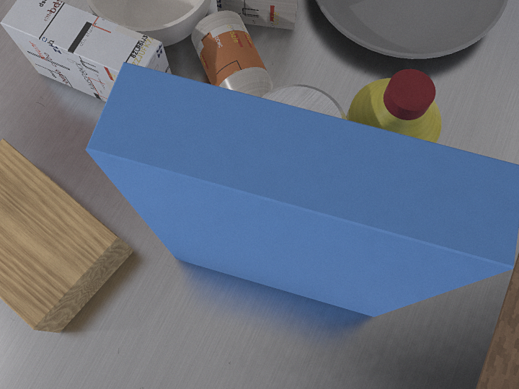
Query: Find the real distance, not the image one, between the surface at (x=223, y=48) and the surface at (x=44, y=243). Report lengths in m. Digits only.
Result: 0.212
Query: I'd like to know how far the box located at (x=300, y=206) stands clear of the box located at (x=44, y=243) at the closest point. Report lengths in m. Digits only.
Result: 0.036
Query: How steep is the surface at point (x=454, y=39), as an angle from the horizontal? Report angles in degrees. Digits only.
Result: 23
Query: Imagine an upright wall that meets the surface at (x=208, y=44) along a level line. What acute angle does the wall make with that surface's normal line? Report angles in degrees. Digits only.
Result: 39
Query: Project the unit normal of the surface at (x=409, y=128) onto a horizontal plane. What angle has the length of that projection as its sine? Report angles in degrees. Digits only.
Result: 53
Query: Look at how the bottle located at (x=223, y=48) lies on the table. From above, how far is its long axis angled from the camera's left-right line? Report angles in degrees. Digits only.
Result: 67
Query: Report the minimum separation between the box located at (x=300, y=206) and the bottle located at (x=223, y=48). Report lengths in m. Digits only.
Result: 0.075
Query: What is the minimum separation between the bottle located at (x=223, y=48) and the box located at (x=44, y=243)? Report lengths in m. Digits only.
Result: 0.134
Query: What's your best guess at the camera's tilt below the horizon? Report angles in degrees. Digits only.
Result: 72
